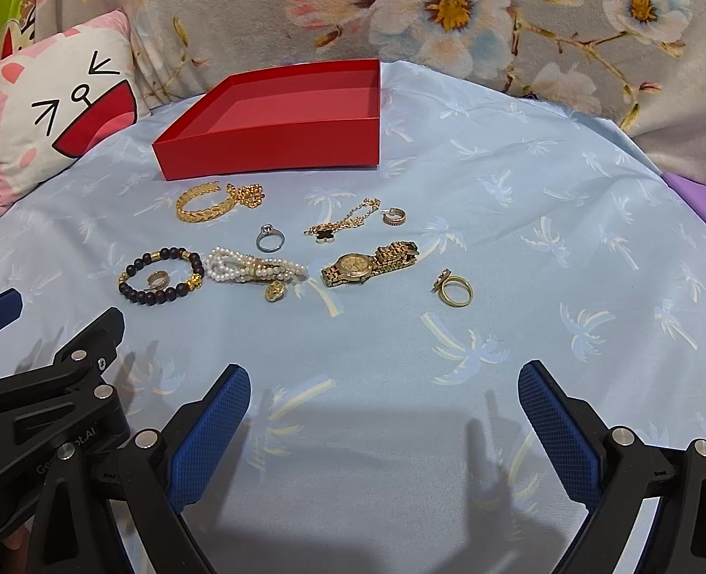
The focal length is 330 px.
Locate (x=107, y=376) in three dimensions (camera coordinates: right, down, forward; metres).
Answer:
(-0.144, 0.053, 0.151)

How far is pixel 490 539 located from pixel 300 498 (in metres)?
0.078

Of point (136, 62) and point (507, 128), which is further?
point (136, 62)

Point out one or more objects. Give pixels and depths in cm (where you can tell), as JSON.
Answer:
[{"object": "silver ring", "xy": [270, 237]}, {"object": "cartoon-face cushion", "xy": [54, 107]}, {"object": "gold watch", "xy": [370, 263], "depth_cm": 20.7}, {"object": "empty red box", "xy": [270, 150], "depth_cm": 29.1}, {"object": "dark bead bracelet", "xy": [162, 277]}, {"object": "pearl strand", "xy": [253, 266]}]

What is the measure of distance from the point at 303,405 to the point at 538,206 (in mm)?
259

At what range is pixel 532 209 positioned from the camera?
0.260 metres

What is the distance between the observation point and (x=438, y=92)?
1.308ft

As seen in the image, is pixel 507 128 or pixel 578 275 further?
pixel 507 128

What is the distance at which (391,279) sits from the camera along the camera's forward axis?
203mm

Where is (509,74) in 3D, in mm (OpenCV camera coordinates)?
(242, -338, 410)

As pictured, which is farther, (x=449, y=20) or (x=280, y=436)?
(x=449, y=20)

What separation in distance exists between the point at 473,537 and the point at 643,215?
1.222 feet

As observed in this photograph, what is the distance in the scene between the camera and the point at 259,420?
0.140 m

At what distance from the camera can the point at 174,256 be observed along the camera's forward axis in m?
0.222

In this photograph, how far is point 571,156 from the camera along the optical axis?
0.315 metres

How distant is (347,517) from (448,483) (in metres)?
0.043

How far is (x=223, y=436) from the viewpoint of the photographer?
9.3 centimetres

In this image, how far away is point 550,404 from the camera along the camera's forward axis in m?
0.082
